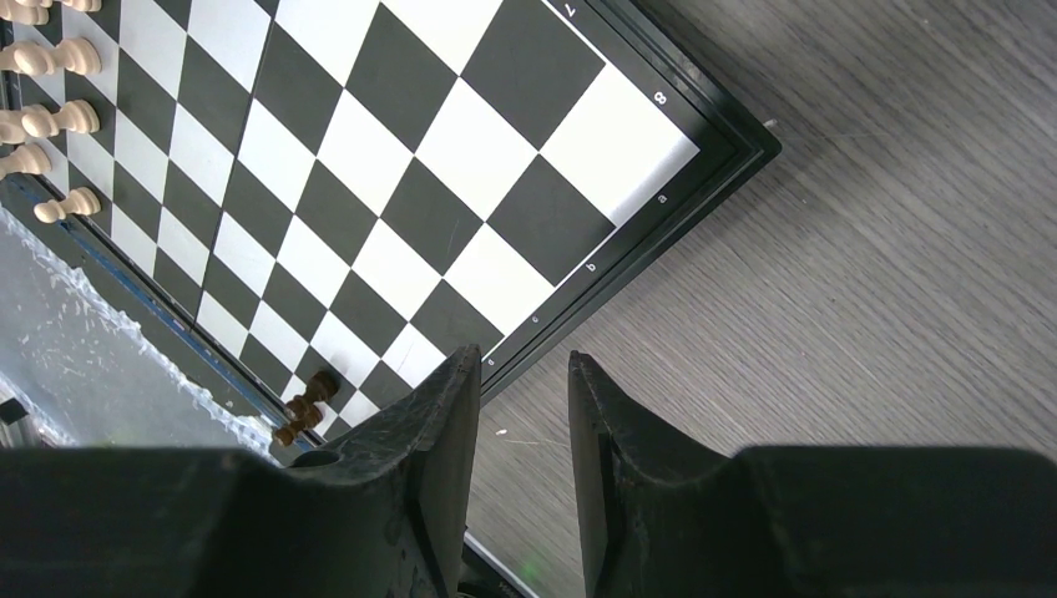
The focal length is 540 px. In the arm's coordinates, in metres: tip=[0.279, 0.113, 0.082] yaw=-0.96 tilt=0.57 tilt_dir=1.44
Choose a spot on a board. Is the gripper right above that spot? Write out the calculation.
Board: pixel (379, 171)
Spot straight below the gripper: (586, 282)
Gap right in the image ≈ -0.086 m
Gap up in the image ≈ 0.030 m
Image right, in the arm's axes = (cos(yaw), sin(yaw)) = (cos(-0.96), sin(-0.96)) = (0.574, -0.819)
Image up, in the arm's axes = (-sin(yaw), cos(yaw)) = (0.819, 0.574)
Move = gap right * image right + gap up * image up = -0.086 * (0.574, -0.819) + 0.030 * (0.819, 0.574) = (-0.025, 0.088) m
Target = tip + move = (0.279, 0.113) + (-0.025, 0.088) = (0.254, 0.201) m
Length of the move = sqrt((-0.025)^2 + 0.088^2) = 0.091 m
Lined up (within 0.02 m)? 0.091 >= 0.02, so no
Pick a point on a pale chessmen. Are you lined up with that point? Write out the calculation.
Pale chessmen: pixel (52, 211)
Spot straight below the gripper: (586, 282)
Gap right in the image ≈ -0.310 m
Gap up in the image ≈ -0.015 m, ignoring height (the point only appears above the landing spot because of the viewpoint)
Image right, in the arm's axes = (cos(yaw), sin(yaw)) = (cos(-0.96), sin(-0.96)) = (0.574, -0.819)
Image up, in the arm's axes = (-sin(yaw), cos(yaw)) = (0.819, 0.574)
Move = gap right * image right + gap up * image up = -0.310 * (0.574, -0.819) + (-0.015) * (0.819, 0.574) = (-0.190, 0.245) m
Target = tip + move = (0.279, 0.113) + (-0.190, 0.245) = (0.089, 0.358) m
Length of the move = sqrt((-0.190)^2 + 0.245^2) = 0.310 m
Lined up (within 0.02 m)? 0.310 >= 0.02, so no
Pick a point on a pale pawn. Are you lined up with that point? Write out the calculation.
Pale pawn: pixel (75, 118)
Spot straight below the gripper: (586, 282)
Gap right in the image ≈ -0.274 m
Gap up in the image ≈ 0.036 m
Image right, in the arm's axes = (cos(yaw), sin(yaw)) = (cos(-0.96), sin(-0.96)) = (0.574, -0.819)
Image up, in the arm's axes = (-sin(yaw), cos(yaw)) = (0.819, 0.574)
Move = gap right * image right + gap up * image up = -0.274 * (0.574, -0.819) + 0.036 * (0.819, 0.574) = (-0.128, 0.245) m
Target = tip + move = (0.279, 0.113) + (-0.128, 0.245) = (0.151, 0.358) m
Length of the move = sqrt((-0.128)^2 + 0.245^2) = 0.276 m
Lined up (within 0.02 m)? 0.276 >= 0.02, so no
